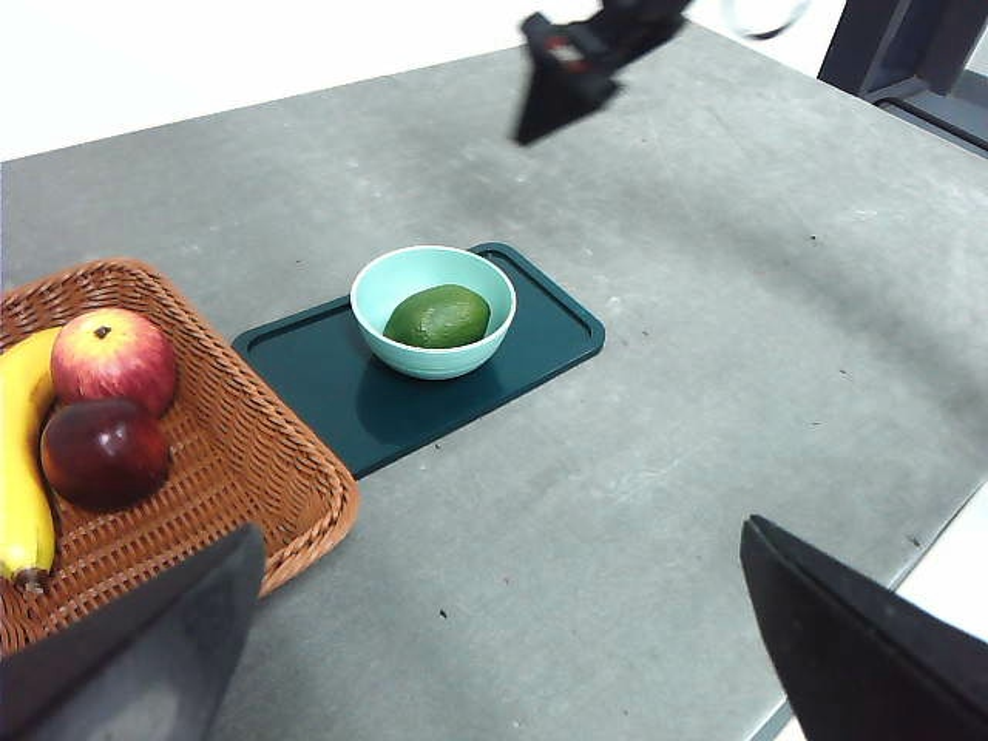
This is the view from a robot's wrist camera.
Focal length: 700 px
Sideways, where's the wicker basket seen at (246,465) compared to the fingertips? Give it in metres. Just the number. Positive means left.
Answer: 0.162
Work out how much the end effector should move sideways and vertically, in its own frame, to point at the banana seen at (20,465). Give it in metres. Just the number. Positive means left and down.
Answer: [0.271, 0.116]
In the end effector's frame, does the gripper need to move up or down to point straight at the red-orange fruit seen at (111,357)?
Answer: down
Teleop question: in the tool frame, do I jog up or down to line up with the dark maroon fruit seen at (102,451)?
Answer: down
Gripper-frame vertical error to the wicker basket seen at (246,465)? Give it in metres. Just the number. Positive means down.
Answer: 0.136
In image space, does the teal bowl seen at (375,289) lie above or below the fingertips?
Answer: above
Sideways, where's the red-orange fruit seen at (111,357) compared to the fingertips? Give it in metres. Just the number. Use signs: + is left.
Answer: 0.234
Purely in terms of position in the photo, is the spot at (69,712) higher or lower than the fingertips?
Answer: lower
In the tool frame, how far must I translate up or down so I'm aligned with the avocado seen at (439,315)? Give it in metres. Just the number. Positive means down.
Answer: 0.068
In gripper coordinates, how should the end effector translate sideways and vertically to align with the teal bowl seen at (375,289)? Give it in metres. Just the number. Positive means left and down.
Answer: [0.099, 0.056]
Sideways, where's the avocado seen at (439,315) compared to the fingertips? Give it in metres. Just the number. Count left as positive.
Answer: 0.049
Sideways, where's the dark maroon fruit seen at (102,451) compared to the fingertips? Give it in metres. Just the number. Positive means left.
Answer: 0.221
